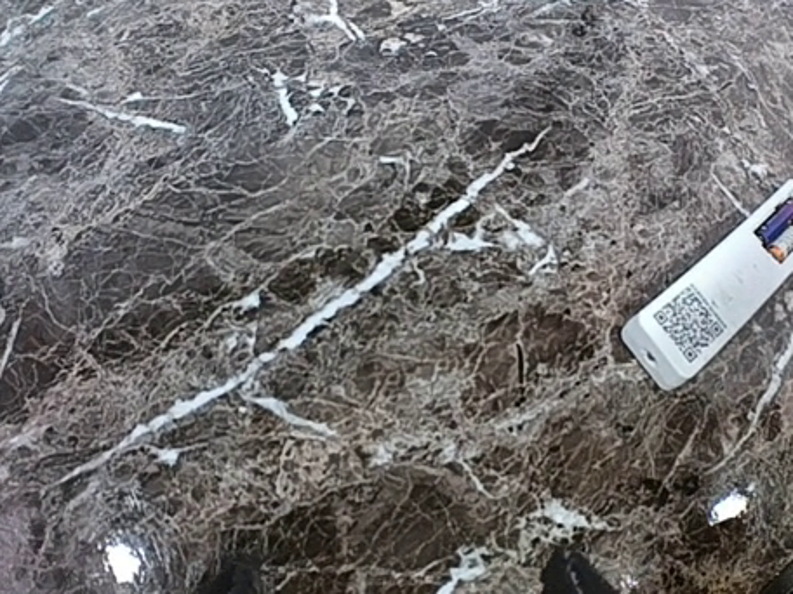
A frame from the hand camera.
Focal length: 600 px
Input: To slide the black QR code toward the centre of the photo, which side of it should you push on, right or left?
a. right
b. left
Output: a.
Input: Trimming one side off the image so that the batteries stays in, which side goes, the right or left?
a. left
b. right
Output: a.
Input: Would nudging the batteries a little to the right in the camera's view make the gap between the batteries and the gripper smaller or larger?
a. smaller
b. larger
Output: b.
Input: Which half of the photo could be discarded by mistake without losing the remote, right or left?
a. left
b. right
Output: a.
